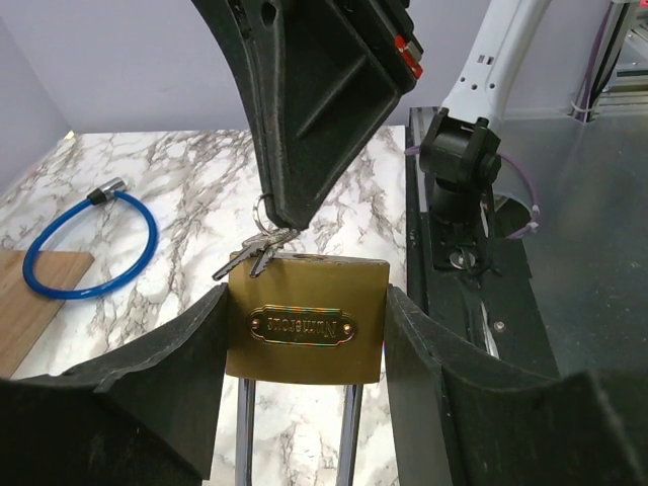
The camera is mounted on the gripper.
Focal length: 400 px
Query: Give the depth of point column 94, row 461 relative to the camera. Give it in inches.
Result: The camera is 2.4 inches from point column 94, row 461.
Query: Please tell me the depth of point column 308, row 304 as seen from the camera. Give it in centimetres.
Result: The depth is 13.6 centimetres.
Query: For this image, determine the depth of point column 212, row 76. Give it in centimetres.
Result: It's about 75.8 centimetres away.
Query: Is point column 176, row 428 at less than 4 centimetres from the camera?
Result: nope
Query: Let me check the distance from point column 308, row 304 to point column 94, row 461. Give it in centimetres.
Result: I'd say 8.2 centimetres.
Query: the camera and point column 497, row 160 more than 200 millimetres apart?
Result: yep
